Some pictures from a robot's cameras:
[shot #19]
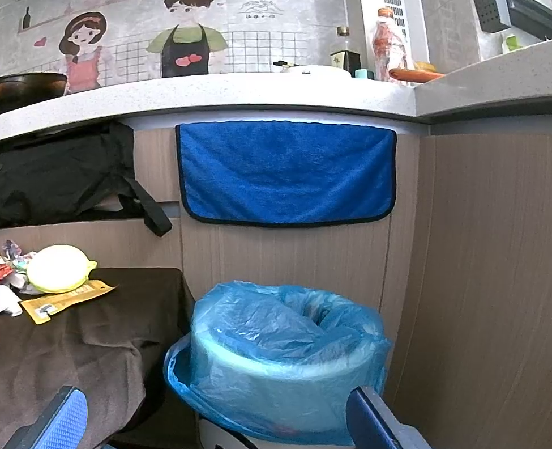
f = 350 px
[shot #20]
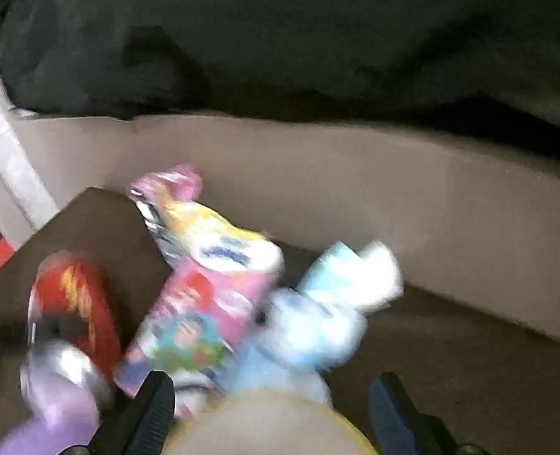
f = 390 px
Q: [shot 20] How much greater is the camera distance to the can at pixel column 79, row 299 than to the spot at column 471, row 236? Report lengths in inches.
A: 1.9
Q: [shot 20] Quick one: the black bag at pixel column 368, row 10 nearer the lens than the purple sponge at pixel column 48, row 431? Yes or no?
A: yes
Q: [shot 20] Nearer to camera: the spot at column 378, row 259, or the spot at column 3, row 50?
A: spot at column 378, row 259
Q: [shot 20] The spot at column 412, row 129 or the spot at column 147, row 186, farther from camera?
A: spot at column 147, row 186
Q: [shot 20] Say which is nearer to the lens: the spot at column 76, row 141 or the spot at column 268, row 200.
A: spot at column 268, row 200
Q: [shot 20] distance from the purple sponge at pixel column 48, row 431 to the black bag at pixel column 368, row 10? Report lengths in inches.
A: 9.5
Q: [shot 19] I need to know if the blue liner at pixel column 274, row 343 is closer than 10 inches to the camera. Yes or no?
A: no
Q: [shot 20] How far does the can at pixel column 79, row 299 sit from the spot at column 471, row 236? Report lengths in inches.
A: 9.1
